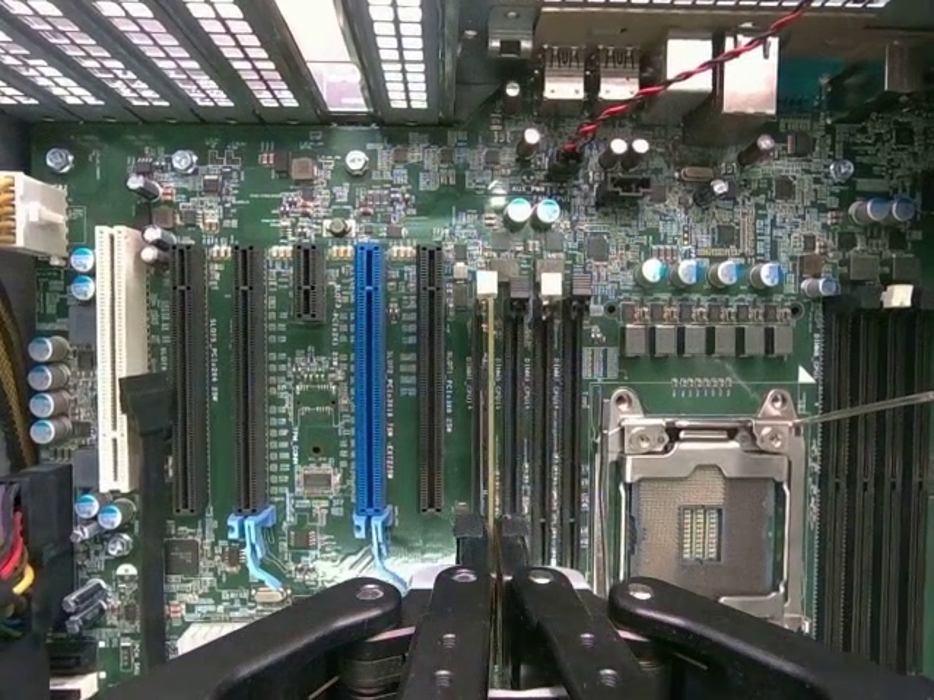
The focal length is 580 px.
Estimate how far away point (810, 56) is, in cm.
18.5
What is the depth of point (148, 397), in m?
0.18
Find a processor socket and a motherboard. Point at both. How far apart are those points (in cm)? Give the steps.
Processor socket: at (711, 487), depth ≈ 20.2 cm
Motherboard: at (410, 328), depth ≈ 20.0 cm
Gap across the image ≈ 12.0 cm
Depth gap = 20.2 − 20.0 = 0.2 cm
Distance = √(gap across the image² + depth gap²) = √(12.0² + 0.2²) = 12.0 cm
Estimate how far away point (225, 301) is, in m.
0.20
